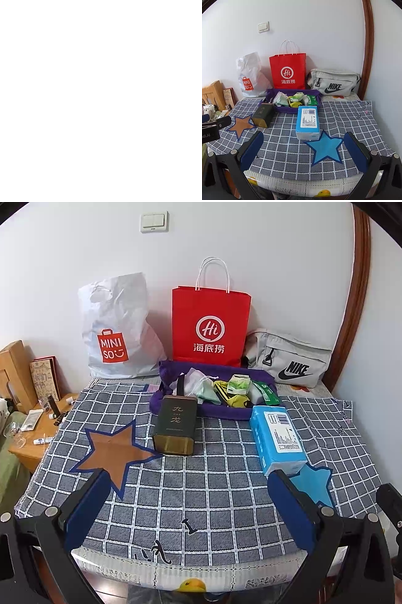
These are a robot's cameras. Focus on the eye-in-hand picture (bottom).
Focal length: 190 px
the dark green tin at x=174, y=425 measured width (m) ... 0.076
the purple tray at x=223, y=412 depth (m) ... 0.458
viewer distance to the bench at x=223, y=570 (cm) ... 22.5
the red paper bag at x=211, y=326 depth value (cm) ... 51.5
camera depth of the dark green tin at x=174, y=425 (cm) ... 36.5
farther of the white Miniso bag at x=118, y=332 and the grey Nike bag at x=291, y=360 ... grey Nike bag
